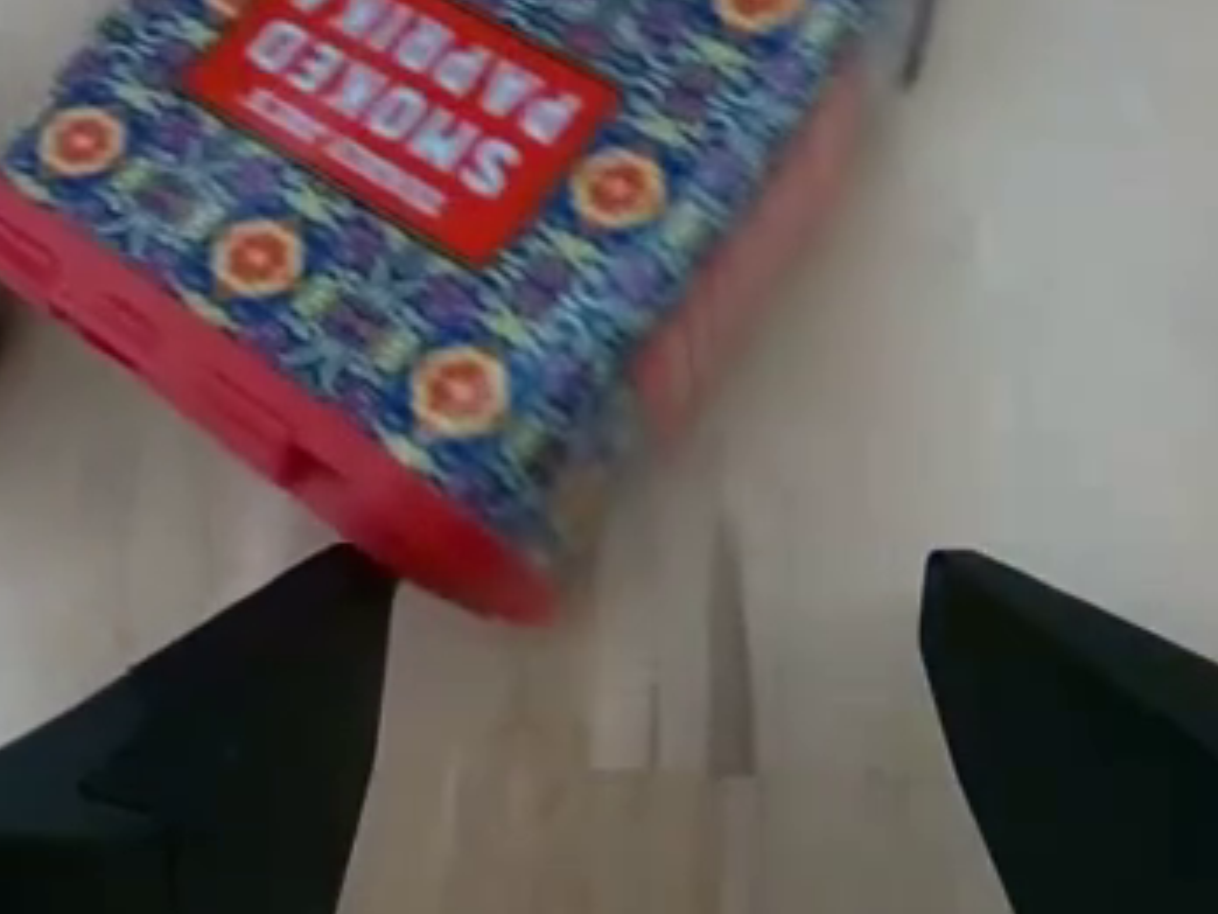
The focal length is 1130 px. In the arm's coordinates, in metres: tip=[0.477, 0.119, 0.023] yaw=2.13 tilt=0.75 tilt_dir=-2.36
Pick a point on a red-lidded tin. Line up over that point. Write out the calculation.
Red-lidded tin: pixel (418, 183)
Going straight down, the gripper lands at: (691, 627)
Error right in the image ≈ -0.018 m
Error up in the image ≈ 0.030 m
Image right, in the arm's axes = (cos(yaw), sin(yaw)) = (cos(2.13), sin(2.13)) = (-0.531, 0.848)
Image up, in the arm's axes = (-sin(yaw), cos(yaw)) = (-0.848, -0.531)
Move = error right × image right + error up × image up = -0.018 × (-0.531, 0.848) + 0.030 × (-0.848, -0.531) = (-0.016, -0.031) m
Target = tip + move = (0.477, 0.119) + (-0.016, -0.031) = (0.461, 0.088) m
Length of the move = √((-0.016)² + (-0.031)²) = 0.035 m
Lined up already (within 0.02 m)? 0.035 ≥ 0.02, so no
